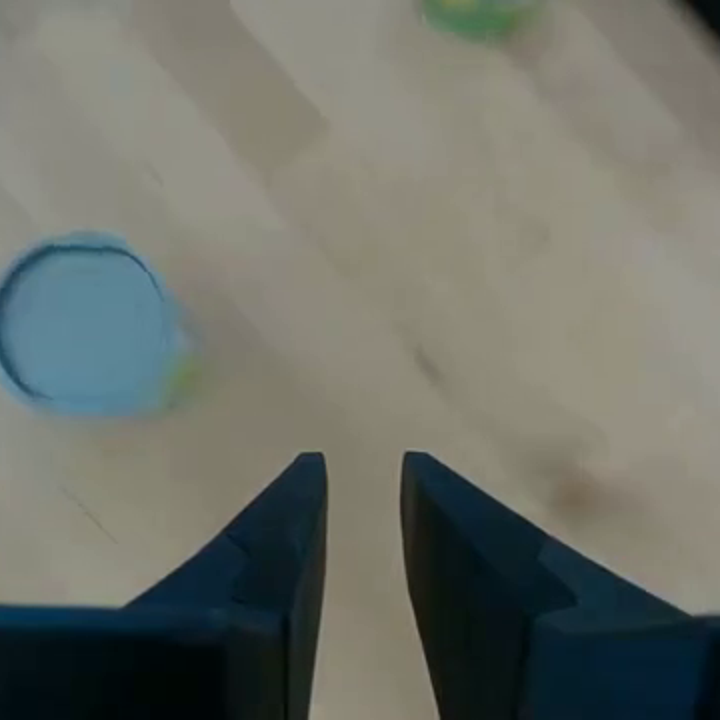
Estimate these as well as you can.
In tool terms, how much left/right and up/down until the tool tip points at the green can at (483, 29)? Answer in a sentence.
For the TCP to aim directly at the green can at (483, 29), the required in-plane correction is 0.080 m right and 0.104 m up.

Tool tip moves 0.5 m along its heading. Still short of the green can at (483, 29) afterwards? True or false?
False.

